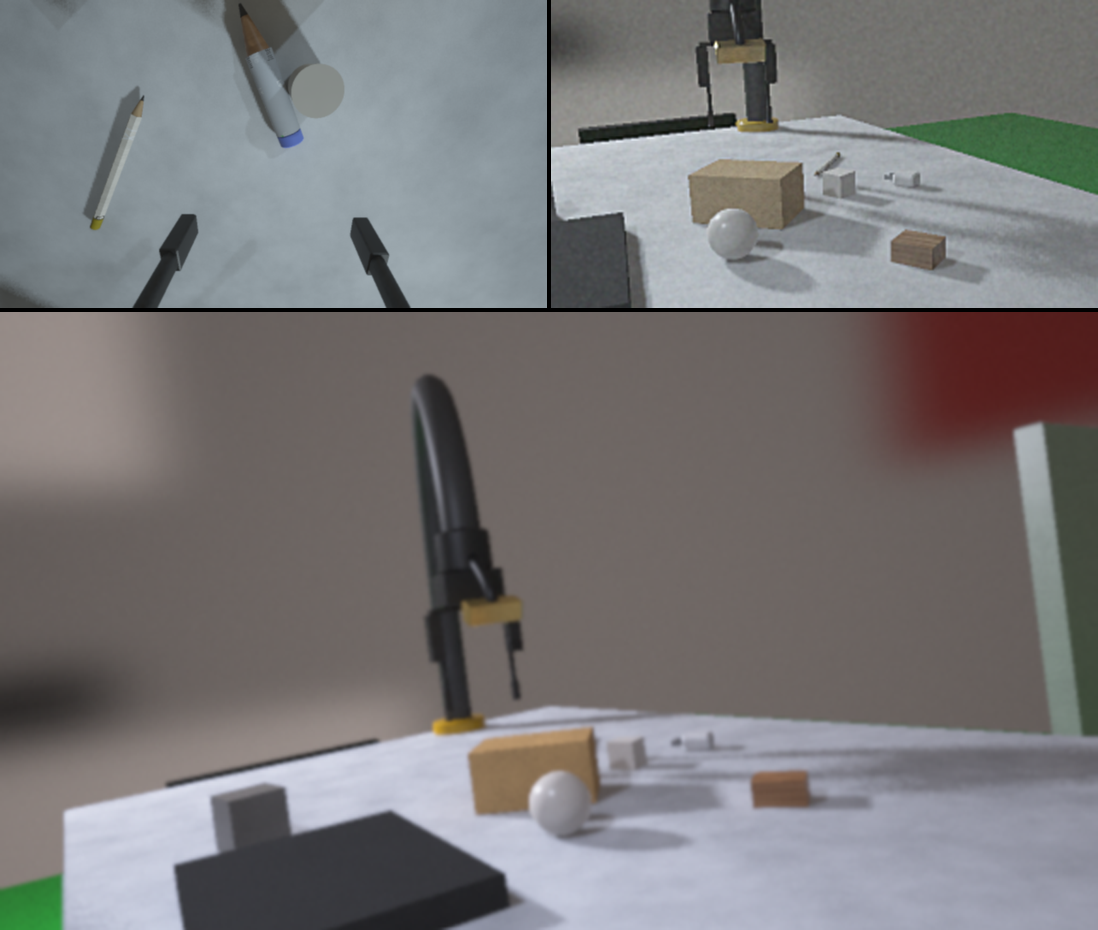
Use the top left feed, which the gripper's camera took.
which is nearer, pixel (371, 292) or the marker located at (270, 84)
marker located at (270, 84)

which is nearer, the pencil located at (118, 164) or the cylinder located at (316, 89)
cylinder

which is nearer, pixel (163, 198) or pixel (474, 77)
pixel (474, 77)

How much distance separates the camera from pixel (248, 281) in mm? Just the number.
239

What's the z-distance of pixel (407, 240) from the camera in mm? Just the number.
217

